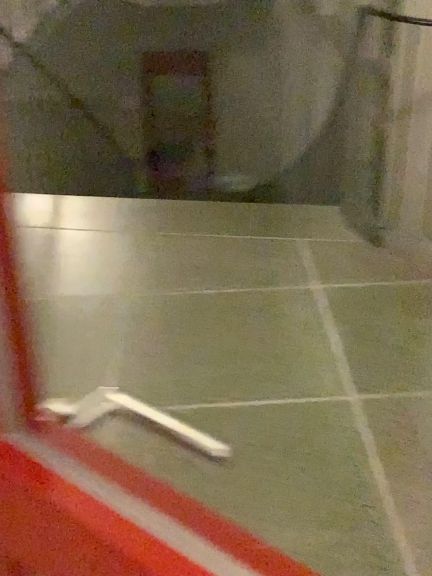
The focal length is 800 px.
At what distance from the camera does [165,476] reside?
212 centimetres

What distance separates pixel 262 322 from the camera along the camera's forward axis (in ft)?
9.04

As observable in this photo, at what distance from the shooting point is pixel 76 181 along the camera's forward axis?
14.7ft

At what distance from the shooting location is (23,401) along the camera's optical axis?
56 cm

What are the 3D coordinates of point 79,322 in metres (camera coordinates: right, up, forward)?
(-0.47, -0.12, 2.77)

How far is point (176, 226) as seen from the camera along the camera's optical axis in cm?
348

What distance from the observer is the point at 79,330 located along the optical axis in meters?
2.73

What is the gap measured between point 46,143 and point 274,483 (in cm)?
291

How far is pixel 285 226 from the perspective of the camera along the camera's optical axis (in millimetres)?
3450

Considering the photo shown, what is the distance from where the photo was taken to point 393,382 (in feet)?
8.03

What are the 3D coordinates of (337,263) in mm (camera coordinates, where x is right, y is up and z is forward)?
(479, 97, 3114)

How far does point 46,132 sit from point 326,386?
2.68 meters

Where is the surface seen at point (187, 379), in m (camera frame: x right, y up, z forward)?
(-0.09, -0.28, 2.47)

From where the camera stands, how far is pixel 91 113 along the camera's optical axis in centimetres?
473

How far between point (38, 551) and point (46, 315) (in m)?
2.38

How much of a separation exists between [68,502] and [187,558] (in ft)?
0.28
